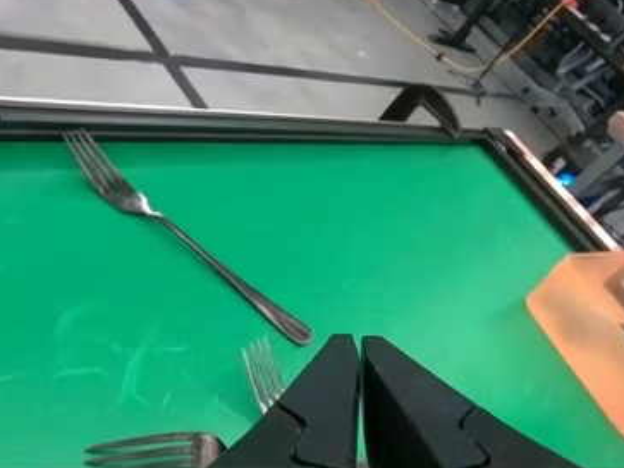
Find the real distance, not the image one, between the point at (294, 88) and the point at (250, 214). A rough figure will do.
2.2 metres.
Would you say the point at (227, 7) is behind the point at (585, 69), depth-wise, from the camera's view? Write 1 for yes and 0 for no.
0
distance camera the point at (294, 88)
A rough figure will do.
2.6 metres.
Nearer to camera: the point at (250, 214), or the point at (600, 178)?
The point at (250, 214).
